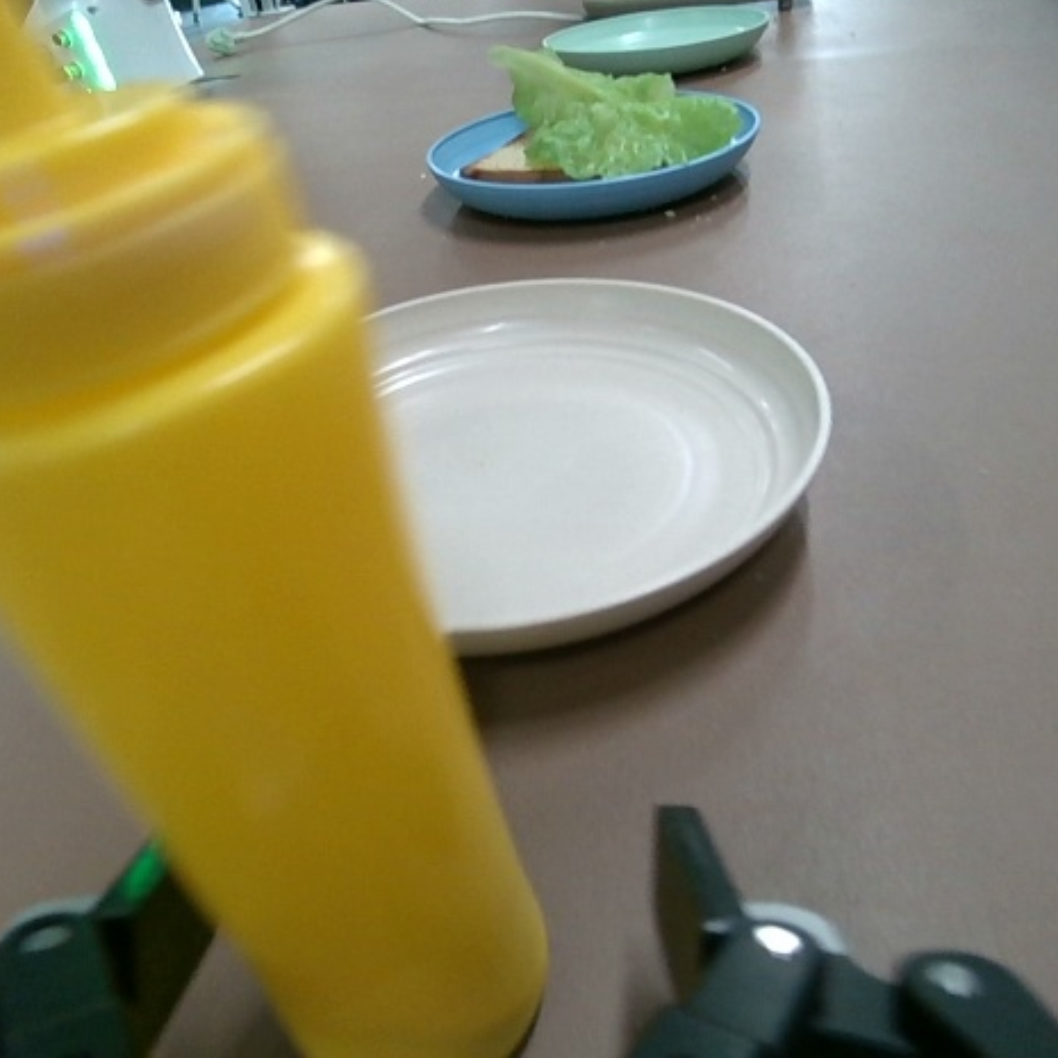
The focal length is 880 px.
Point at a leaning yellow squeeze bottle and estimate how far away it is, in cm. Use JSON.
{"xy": [205, 606], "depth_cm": 7.6}
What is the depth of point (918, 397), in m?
0.302
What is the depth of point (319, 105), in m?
0.820
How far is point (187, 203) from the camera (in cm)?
6.3
